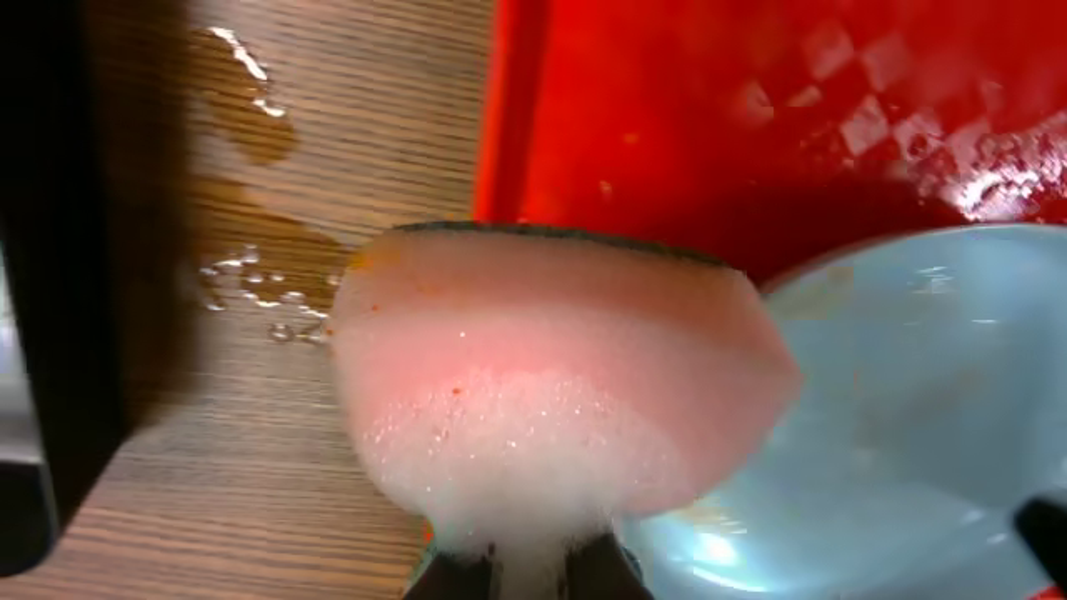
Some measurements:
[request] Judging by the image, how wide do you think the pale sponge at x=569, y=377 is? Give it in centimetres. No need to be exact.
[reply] 4cm
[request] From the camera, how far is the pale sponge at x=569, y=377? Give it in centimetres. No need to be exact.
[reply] 7cm
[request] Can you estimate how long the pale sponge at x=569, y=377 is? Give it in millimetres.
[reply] 62mm
